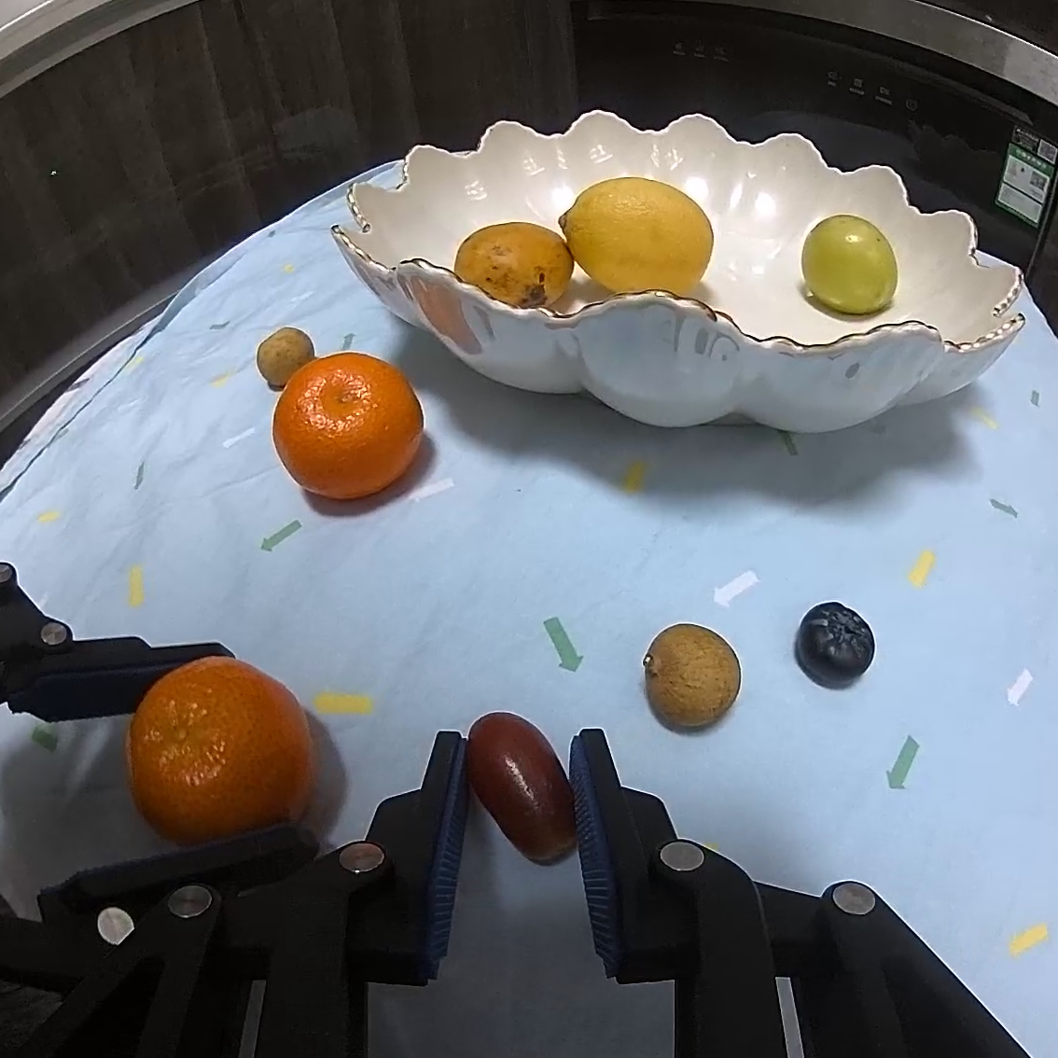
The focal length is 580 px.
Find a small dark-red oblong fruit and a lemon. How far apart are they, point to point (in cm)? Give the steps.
Small dark-red oblong fruit: pixel (521, 785), depth ≈ 10.9 cm
Lemon: pixel (640, 235), depth ≈ 18.4 cm
Offset in the image plane ≈ 18.0 cm
Depth offset = 18.4 - 10.9 = 7.5 cm
Total distance = √(offset in the image plane² + depth offset²) = √(18.0² + 7.5²) = 19.5 cm
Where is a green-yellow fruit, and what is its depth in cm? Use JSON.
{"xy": [850, 263], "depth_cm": 18.9}
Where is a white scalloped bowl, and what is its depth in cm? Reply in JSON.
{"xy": [697, 365], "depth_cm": 12.4}
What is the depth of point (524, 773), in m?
0.110
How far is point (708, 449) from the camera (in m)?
0.178
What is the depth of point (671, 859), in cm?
7.6
